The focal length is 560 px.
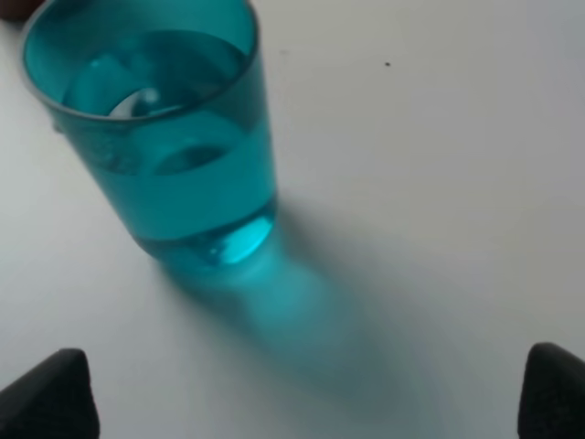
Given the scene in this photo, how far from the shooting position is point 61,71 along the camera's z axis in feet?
0.579

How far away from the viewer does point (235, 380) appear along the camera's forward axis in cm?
20.4

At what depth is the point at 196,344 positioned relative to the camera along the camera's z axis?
21.2 cm

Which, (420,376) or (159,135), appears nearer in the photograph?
(159,135)

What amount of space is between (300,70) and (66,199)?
13.0 centimetres

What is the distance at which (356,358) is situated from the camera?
0.207 metres

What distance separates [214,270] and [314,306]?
0.043m

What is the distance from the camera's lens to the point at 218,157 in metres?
0.164

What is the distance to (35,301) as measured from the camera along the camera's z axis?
224 mm

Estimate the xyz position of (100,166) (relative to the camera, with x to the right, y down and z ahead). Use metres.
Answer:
(-0.056, -0.016, 0.162)

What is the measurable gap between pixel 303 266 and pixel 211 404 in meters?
0.064

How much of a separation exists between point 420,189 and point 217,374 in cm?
11.6

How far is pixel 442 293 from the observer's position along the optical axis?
21.9cm

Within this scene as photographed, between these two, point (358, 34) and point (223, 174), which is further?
point (358, 34)

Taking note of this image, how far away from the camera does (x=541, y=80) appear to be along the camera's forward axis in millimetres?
276

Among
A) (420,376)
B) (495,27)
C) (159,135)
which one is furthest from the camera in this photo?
(495,27)

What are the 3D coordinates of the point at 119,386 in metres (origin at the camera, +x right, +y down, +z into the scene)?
(-0.064, 0.060, 0.204)

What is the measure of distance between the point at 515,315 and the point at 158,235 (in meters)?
0.136

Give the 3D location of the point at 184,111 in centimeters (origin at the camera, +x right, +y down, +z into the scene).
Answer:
(-2.8, -2.8, 14.3)

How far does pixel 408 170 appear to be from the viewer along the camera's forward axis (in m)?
0.250

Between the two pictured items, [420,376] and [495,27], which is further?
[495,27]

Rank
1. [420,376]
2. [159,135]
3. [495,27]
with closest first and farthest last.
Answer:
[159,135] → [420,376] → [495,27]

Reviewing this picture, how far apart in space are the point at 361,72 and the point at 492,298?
0.430ft
